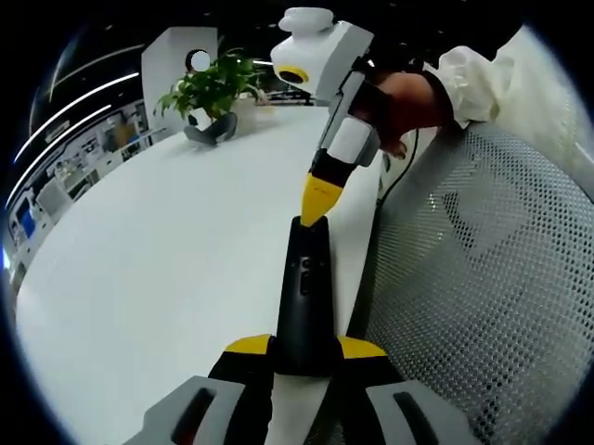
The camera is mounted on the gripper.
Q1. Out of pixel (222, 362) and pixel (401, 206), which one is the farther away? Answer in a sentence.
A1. I think pixel (401, 206).

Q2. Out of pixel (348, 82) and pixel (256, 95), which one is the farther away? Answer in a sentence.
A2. I think pixel (256, 95).

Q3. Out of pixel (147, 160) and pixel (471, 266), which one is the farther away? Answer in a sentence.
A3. I think pixel (147, 160).

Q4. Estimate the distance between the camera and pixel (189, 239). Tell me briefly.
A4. 20.0 centimetres, roughly.

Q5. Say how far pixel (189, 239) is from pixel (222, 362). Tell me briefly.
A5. roughly 17.2 centimetres

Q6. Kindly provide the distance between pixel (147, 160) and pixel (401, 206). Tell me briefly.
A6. About 79.7 centimetres.

